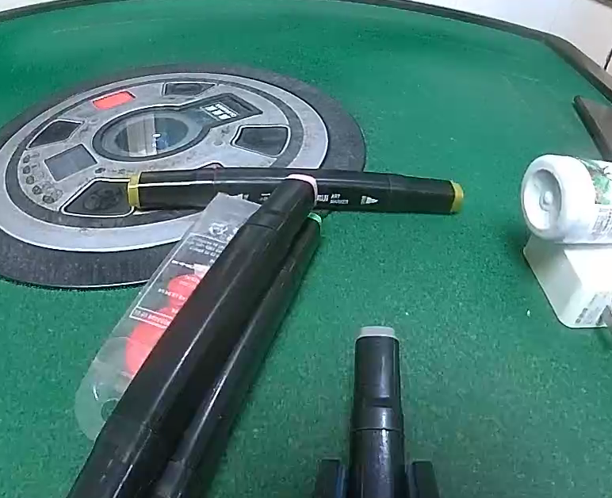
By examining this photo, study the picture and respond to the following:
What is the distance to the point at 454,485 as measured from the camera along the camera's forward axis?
11.8 centimetres

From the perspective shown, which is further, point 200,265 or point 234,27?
point 234,27

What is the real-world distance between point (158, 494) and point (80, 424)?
32 mm

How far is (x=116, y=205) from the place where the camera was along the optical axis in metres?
0.203

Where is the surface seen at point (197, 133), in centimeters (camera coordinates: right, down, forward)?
(-5.9, -6.4, 25.4)

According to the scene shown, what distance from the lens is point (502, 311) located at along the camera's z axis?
0.565ft

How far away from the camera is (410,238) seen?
200mm

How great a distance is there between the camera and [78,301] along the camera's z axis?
0.528ft

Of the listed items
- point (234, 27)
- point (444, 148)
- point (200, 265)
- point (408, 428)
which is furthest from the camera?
point (234, 27)

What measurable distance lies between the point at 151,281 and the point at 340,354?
65mm

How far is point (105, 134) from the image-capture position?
25.3cm

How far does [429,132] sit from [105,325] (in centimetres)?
21.3

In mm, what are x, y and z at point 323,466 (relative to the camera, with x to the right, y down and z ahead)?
(3, 51, 106)

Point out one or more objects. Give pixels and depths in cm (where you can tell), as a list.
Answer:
- clear blister pack [162,326]
- black marker [380,421]: 11.3 cm
- green tabletop [526,421]: 13.5 cm

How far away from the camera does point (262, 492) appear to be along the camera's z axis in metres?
0.115

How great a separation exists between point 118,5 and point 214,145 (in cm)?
41.2

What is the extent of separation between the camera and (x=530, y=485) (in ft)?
0.388

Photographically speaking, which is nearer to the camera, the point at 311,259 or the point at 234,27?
the point at 311,259
